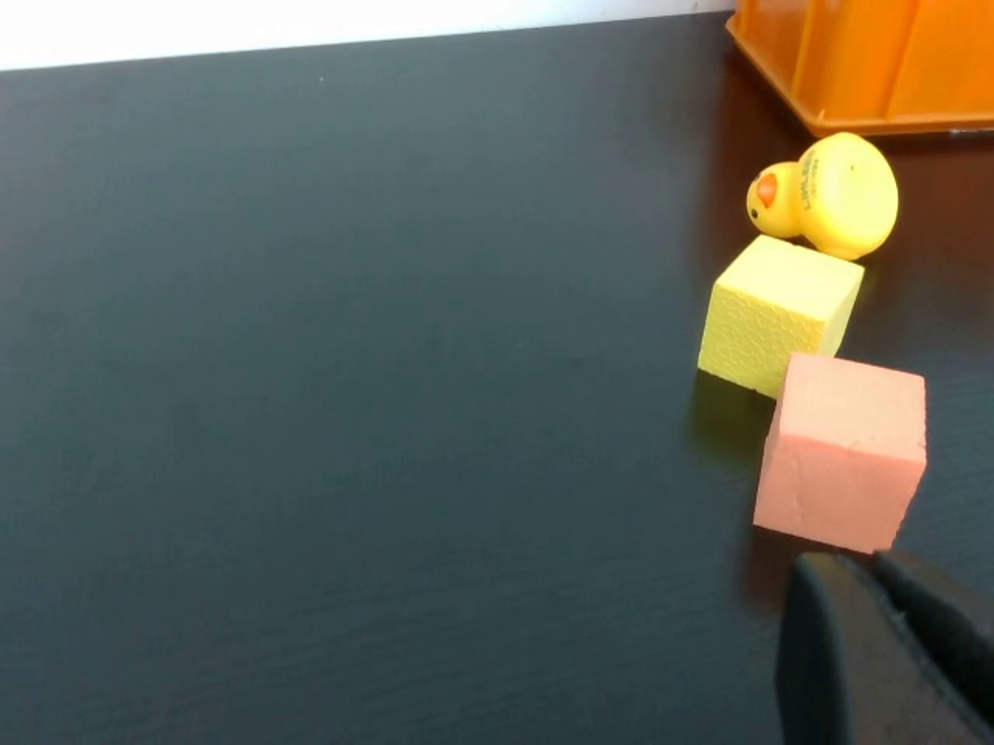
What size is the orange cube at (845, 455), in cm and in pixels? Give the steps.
Actual size: about 4.7 cm
Endpoints: (825, 542), (866, 365)
Apparent size = sqrt((866 - 825)^2 + (542 - 365)^2) = 182 px
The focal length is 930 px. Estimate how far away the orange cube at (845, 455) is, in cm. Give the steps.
Distance from the camera = focal length * actual size / apparent size = 930 * 4.7 / 182 = 24.0 cm
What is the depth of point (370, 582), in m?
0.235
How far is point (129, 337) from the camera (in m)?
0.314
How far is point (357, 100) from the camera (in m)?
0.454
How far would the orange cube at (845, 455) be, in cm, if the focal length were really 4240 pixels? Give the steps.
Distance from the camera = focal length * actual size / apparent size = 4240 * 4.7 / 182 = 109.5 cm
